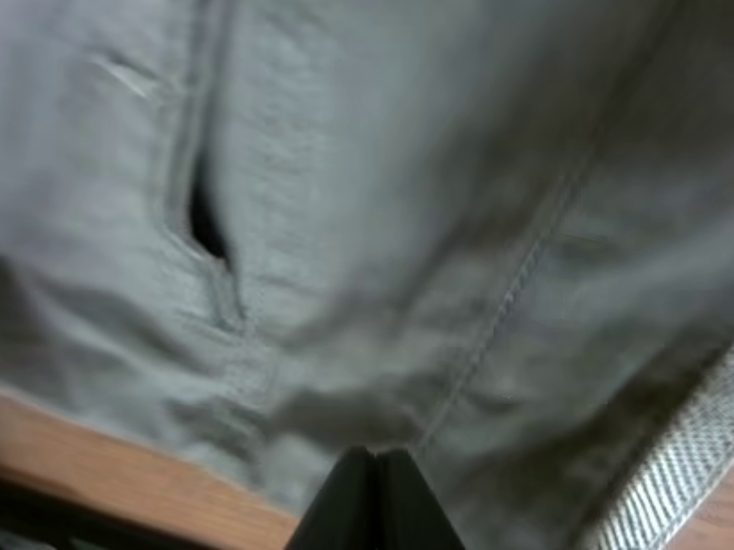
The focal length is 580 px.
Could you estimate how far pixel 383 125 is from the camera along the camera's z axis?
124 mm

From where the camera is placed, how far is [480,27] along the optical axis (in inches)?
4.15

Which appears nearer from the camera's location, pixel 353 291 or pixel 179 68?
pixel 179 68

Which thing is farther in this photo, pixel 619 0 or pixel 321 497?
pixel 619 0

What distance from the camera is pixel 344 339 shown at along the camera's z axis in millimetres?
173

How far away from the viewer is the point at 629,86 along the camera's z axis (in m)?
0.104

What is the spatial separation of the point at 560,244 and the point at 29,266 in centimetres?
18.3

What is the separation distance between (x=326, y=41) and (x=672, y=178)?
7.4 centimetres

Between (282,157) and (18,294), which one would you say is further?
(18,294)

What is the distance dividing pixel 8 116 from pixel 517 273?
150 mm

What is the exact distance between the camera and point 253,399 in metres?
0.208

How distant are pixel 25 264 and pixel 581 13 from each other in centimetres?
20.0

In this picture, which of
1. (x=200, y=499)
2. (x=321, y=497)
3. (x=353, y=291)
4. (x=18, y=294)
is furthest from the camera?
(x=200, y=499)

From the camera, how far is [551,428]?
16.4 cm

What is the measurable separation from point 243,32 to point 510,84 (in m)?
0.057

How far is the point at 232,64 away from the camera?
5.04 inches

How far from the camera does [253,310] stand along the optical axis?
0.581 ft

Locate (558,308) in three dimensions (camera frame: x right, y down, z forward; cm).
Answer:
(4.6, 0.8, 14.0)

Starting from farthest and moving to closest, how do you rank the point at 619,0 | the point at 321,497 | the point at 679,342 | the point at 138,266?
1. the point at 138,266
2. the point at 679,342
3. the point at 619,0
4. the point at 321,497

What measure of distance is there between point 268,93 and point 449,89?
4.2 centimetres

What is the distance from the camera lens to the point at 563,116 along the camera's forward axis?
0.112 metres

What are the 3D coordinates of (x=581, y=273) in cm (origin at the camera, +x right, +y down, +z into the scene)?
(4.9, 0.0, 13.2)

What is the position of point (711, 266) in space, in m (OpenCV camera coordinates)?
(0.072, -0.002, 0.119)
